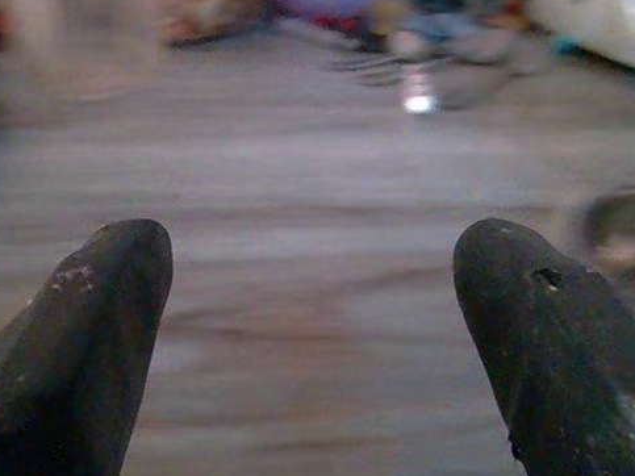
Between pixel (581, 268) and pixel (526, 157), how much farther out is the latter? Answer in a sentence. Compared with pixel (581, 268), pixel (526, 157) is farther from the lens by 0.242 meters.
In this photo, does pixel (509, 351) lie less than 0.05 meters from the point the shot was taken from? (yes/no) No.
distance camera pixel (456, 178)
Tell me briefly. The camera sees pixel (456, 178) at a depth of 0.278 meters.
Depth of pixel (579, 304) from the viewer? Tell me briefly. The camera depth at pixel (579, 304) is 0.070 meters.
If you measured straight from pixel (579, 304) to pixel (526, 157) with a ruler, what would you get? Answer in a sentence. A straight line from pixel (579, 304) to pixel (526, 157) would be 0.269 meters long.
